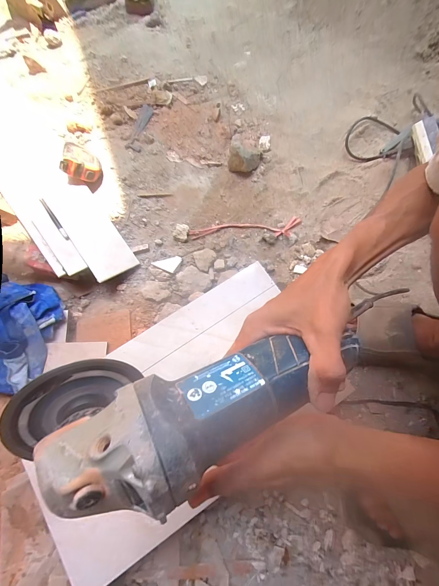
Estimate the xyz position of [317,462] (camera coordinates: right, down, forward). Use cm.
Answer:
(7.8, 13.5, 20.0)

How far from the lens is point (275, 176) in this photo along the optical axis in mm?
636

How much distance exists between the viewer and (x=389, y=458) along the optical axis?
20.3cm

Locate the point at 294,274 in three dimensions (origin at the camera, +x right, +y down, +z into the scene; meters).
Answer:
(0.172, -0.042, 0.576)

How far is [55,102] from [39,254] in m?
0.457

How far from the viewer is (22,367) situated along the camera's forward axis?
18.61 inches

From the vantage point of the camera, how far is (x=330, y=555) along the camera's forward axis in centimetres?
42.3

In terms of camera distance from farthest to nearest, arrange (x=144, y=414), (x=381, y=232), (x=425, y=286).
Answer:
(x=425, y=286)
(x=381, y=232)
(x=144, y=414)

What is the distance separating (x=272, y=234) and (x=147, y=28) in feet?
2.616

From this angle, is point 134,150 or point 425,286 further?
point 134,150

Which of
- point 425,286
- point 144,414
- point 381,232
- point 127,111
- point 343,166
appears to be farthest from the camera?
point 127,111

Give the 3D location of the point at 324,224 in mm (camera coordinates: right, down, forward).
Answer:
(243, -158, 583)

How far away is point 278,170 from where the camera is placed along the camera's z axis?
2.092ft

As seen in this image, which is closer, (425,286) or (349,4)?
(425,286)

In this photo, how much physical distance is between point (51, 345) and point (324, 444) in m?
0.517

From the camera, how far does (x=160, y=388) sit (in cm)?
17.6

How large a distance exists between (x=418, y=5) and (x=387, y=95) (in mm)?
225

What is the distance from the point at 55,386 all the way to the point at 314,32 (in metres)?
1.023

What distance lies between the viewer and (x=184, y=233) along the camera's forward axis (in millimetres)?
585

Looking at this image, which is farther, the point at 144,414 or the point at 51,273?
the point at 51,273

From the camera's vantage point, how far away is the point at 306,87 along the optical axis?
681 millimetres

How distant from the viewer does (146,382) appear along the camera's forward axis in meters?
0.178

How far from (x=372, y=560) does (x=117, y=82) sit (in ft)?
3.979
